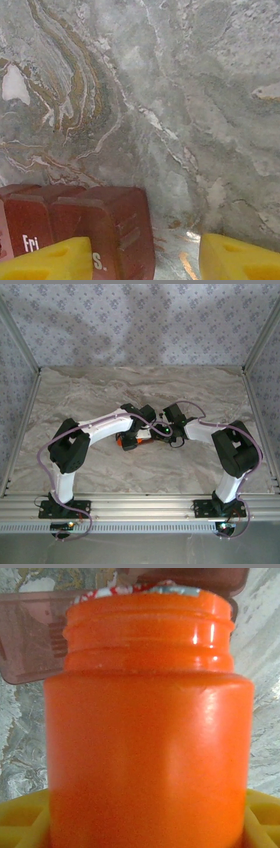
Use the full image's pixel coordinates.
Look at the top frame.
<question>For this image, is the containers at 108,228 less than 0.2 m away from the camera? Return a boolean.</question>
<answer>True</answer>
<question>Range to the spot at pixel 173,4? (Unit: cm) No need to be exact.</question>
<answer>9 cm</answer>
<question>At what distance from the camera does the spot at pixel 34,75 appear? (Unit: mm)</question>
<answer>130 mm</answer>
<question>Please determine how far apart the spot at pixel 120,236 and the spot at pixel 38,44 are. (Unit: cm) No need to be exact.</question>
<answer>9 cm</answer>
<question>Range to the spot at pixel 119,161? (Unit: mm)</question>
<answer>111 mm</answer>
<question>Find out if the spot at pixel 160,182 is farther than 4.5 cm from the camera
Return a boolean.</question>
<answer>True</answer>
